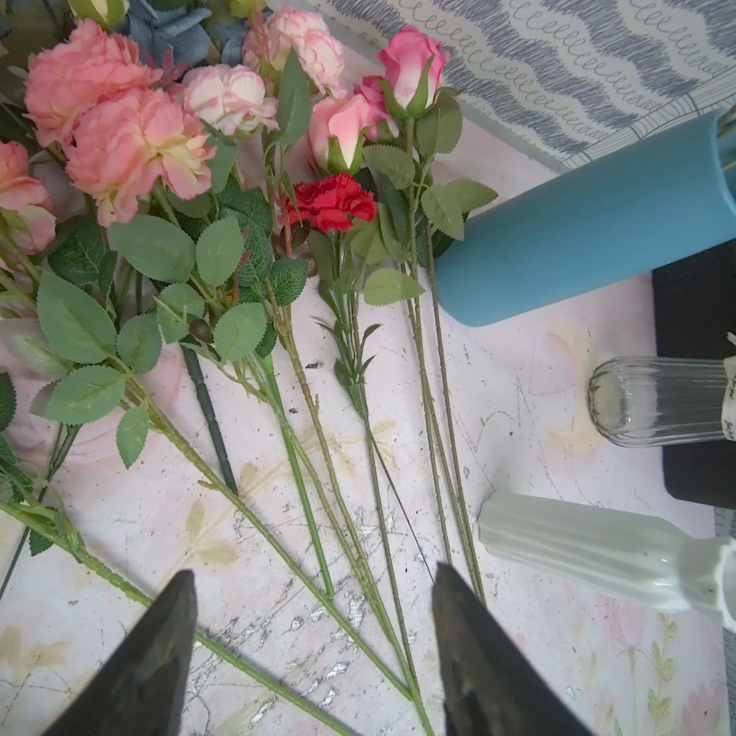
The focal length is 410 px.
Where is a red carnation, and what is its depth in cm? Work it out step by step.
Position in the image: (333, 200)
Opposite edges: (287, 216), (373, 195)
Apparent size = √((373 − 287)² + (216 − 195)²) = 89 px
Physical size ≈ 6.5 cm
Distance = focal length × physical size ÷ apparent size = 410 × 6.5 ÷ 89 = 29.9 cm
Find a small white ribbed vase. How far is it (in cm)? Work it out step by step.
Position in the image: (624, 553)
Opposite edges: (607, 592), (631, 513)
Apparent size = √((631 − 607)² + (592 − 513)²) = 83 px
Physical size ≈ 5.6 cm
Distance = focal length × physical size ÷ apparent size = 410 × 5.6 ÷ 83 = 27.7 cm
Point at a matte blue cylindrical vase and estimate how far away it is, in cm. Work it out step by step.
Position in the image: (652, 203)
Opposite edges: (575, 168), (618, 280)
Apparent size = √((618 − 575)² + (280 − 168)²) = 120 px
Physical size ≈ 8.0 cm
Distance = focal length × physical size ÷ apparent size = 410 × 8.0 ÷ 120 = 27.3 cm
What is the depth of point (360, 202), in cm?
29.9
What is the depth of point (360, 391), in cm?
33.4
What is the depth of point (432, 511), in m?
0.380
